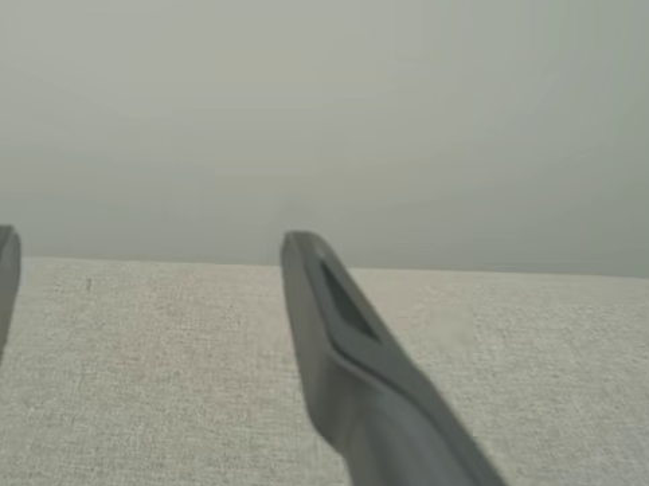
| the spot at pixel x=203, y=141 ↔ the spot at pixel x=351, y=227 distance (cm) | 16.7 |
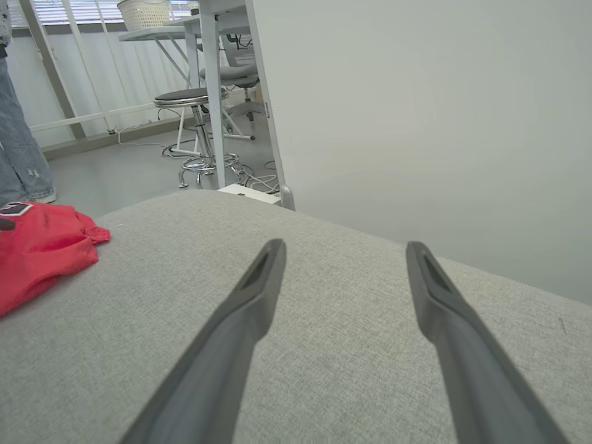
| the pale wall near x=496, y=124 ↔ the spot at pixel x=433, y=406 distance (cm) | 37.4 |
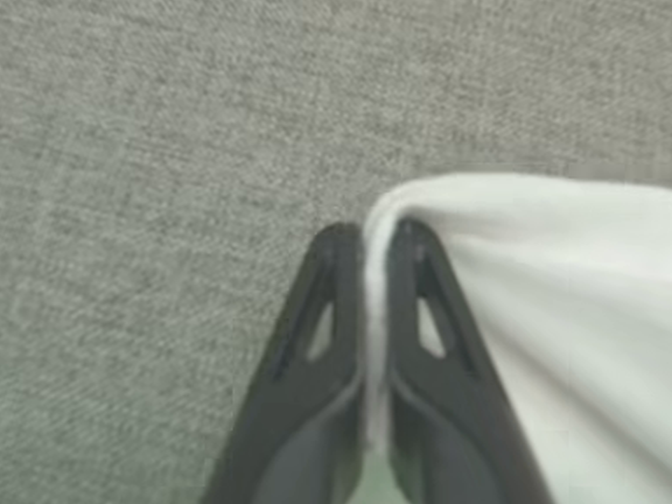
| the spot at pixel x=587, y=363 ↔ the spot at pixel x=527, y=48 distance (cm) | 5.4 |
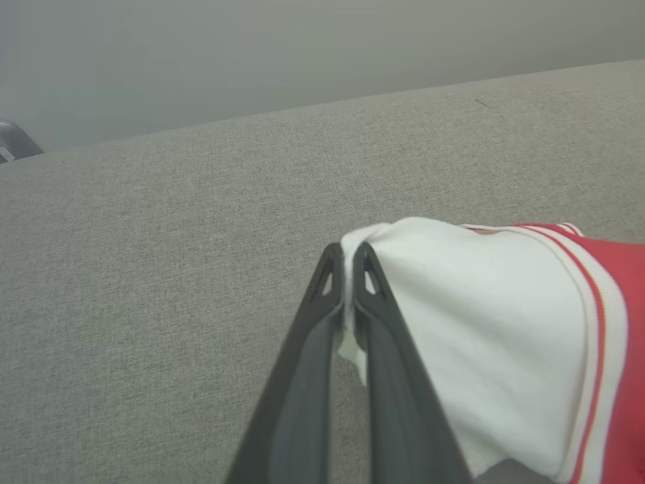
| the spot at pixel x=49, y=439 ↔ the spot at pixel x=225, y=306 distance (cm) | 11.2 |
